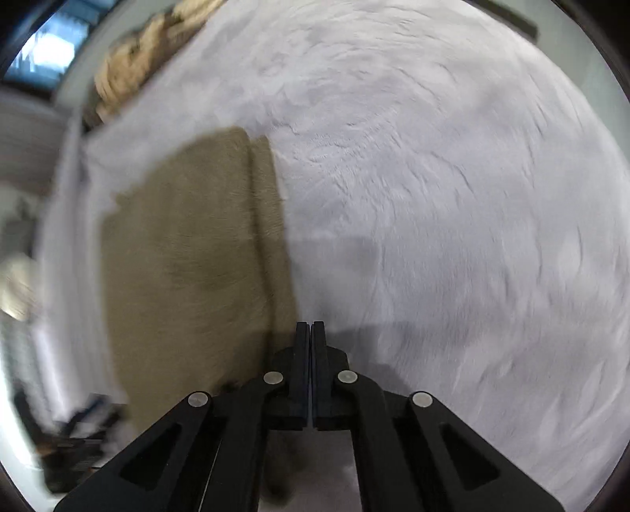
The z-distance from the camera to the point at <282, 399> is 7.1 cm.
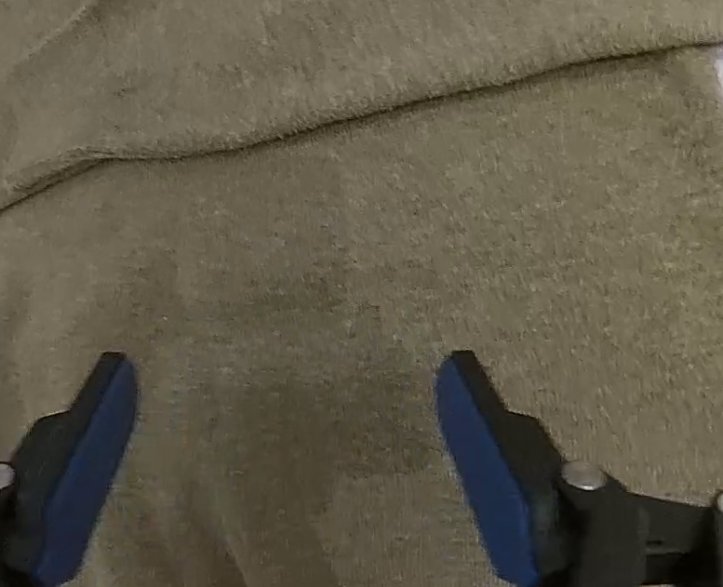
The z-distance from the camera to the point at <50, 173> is 26.5 cm.
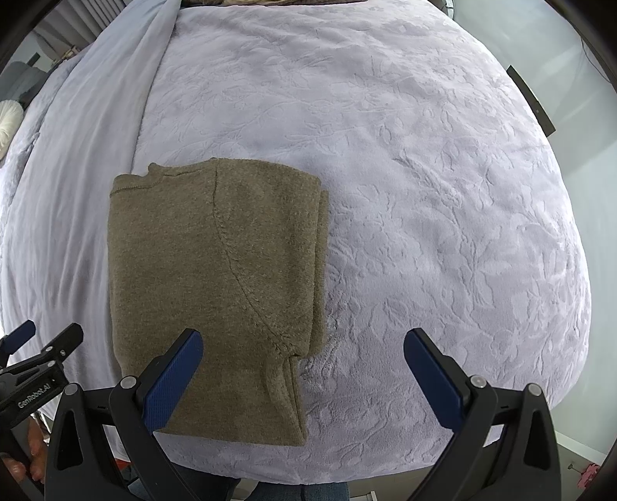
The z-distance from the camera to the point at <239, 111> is 16.7 cm.
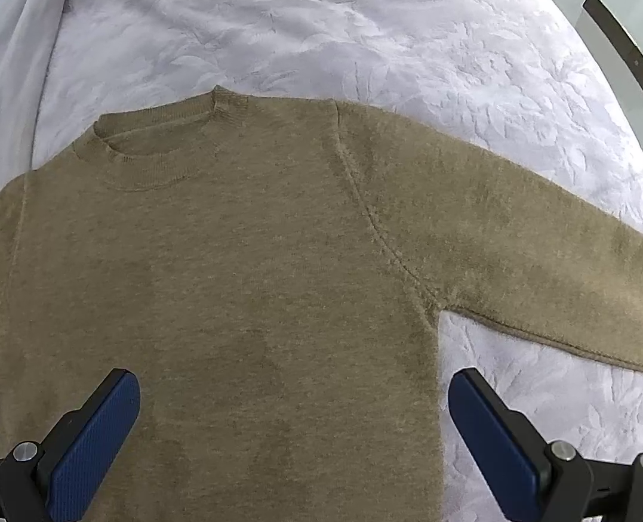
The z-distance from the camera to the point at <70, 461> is 6.1 cm.
